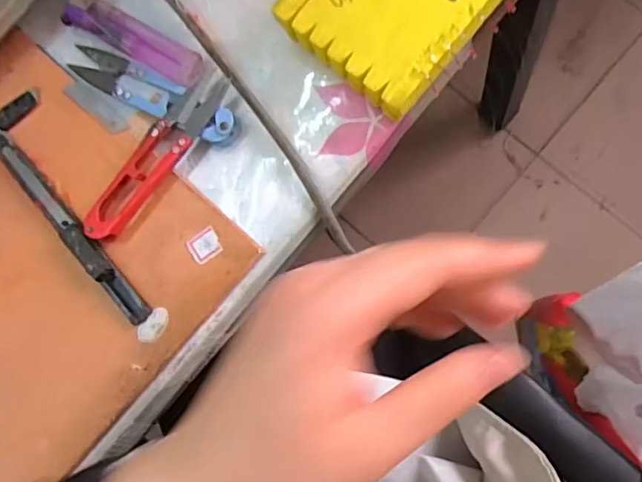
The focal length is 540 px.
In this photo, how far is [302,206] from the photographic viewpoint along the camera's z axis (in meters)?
0.285

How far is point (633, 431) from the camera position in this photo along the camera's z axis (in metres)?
0.377

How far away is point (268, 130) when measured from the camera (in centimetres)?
28.9

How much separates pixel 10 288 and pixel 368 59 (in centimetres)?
21.8

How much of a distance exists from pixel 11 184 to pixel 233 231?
0.125 meters

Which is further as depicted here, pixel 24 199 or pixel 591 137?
pixel 591 137

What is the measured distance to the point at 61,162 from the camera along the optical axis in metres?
0.319

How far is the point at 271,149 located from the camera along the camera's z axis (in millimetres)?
289

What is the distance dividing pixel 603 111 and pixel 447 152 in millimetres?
278

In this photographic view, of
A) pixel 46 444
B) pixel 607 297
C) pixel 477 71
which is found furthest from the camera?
pixel 477 71

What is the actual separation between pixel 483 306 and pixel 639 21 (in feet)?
3.092

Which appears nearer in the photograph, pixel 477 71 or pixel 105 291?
pixel 105 291

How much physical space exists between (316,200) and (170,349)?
0.107 m

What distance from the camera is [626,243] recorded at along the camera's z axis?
0.844 meters

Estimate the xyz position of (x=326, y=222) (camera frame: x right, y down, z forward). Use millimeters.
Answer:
(5, -9, 287)

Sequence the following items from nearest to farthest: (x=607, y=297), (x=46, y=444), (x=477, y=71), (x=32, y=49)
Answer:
(x=46, y=444)
(x=32, y=49)
(x=607, y=297)
(x=477, y=71)

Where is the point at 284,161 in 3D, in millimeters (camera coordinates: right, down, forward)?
(-16, -40, 287)

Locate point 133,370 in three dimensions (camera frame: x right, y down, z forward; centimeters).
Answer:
(-9.3, 6.7, 29.0)

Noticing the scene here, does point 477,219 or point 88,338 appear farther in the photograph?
point 477,219

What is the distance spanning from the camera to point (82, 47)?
32.9cm

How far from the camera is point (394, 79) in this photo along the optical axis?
0.257 meters

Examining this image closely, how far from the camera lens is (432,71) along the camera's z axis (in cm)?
25.5

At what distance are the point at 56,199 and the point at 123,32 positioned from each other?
0.095 metres
